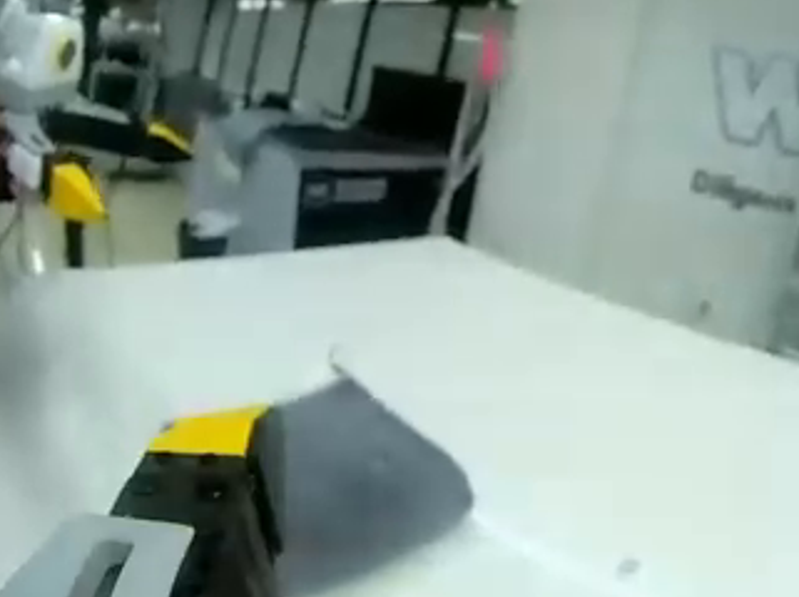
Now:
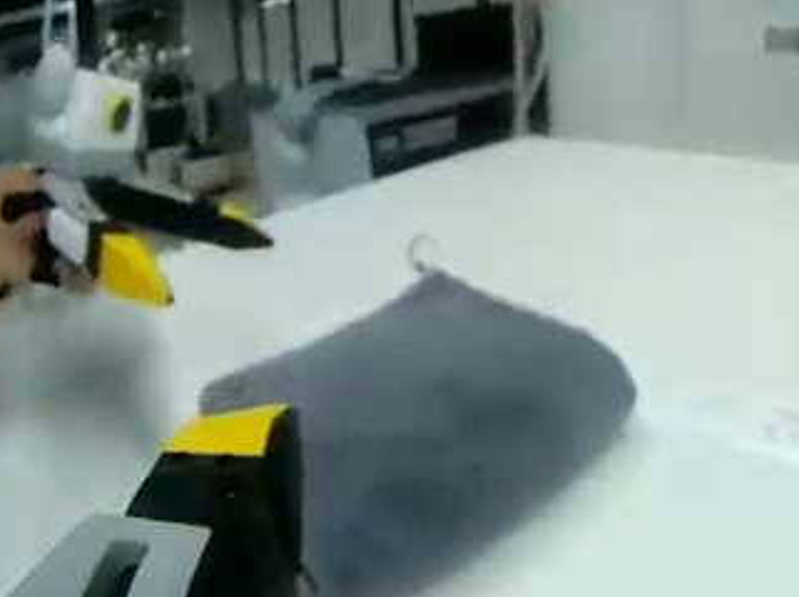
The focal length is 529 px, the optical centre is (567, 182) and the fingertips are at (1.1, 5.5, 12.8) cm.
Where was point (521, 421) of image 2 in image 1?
[386, 505]
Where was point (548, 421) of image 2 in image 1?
[408, 509]
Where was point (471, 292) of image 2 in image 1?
[371, 400]
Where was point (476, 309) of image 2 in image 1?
[372, 415]
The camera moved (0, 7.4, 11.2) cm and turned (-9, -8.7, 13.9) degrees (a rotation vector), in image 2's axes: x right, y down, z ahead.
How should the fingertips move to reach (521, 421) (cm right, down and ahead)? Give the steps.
Same point in image 1: (386, 505)
Lens distortion: too large to triangulate
Estimated depth: about 20.8 cm
Right of the camera: about -2.0 cm
Down from the camera: about 10.2 cm
From the fingertips = (right, down, depth) - fingertips = (-2.0, 10.2, 20.8) - (1.1, 5.5, 12.8) = (-3.1, 4.7, 8.0) cm
Between the fingers? no
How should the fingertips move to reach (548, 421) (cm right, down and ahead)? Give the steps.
Same point in image 1: (408, 509)
Lens distortion: too large to triangulate
Estimated depth: about 21.4 cm
Right of the camera: about -0.8 cm
Down from the camera: about 10.5 cm
From the fingertips = (right, down, depth) - fingertips = (-0.8, 10.5, 21.4) - (1.1, 5.5, 12.8) = (-1.9, 5.0, 8.6) cm
Between the fingers? no
